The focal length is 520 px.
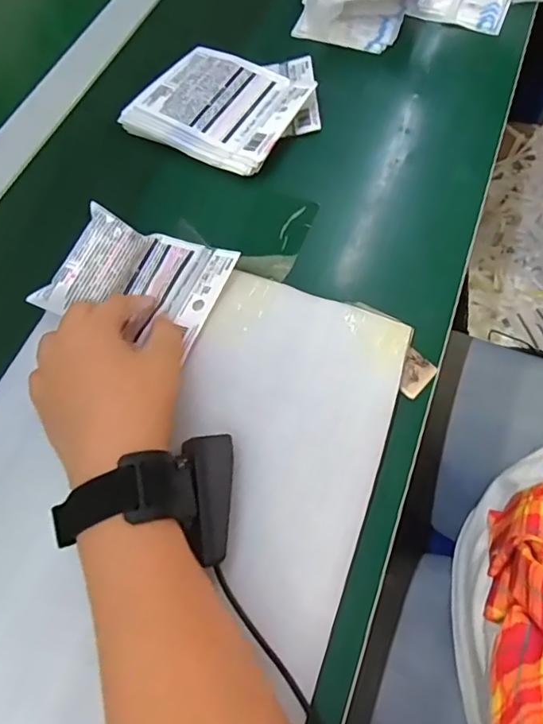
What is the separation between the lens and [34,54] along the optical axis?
1.905 meters

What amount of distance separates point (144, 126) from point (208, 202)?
0.106m

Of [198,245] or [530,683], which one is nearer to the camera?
[530,683]

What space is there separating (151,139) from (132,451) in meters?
0.307

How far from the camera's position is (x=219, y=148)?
43.7cm

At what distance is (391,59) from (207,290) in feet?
1.150

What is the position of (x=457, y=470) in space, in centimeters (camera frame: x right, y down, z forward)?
(17.7, 9.8, 51.1)

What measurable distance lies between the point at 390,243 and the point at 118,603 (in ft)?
0.971

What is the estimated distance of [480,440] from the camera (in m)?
0.501

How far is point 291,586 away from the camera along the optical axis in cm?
33.6

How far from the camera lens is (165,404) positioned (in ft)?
1.006

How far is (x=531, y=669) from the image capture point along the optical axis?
0.255m

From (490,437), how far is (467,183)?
0.238 m

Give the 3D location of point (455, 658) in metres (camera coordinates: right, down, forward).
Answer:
(0.142, 0.221, 0.435)

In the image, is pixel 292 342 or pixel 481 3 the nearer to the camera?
pixel 292 342

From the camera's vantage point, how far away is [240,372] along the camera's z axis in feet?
1.203

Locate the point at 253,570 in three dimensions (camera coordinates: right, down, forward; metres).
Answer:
(-0.010, 0.119, 0.335)

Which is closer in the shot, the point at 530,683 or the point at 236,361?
the point at 530,683

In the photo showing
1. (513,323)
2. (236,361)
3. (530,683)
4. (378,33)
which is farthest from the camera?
(513,323)

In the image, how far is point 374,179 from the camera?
0.435 metres

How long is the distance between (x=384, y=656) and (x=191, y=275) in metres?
0.330

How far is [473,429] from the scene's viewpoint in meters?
0.502

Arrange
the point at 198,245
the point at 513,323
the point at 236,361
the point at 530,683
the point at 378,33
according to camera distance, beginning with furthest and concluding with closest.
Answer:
the point at 513,323 > the point at 378,33 > the point at 198,245 > the point at 236,361 > the point at 530,683
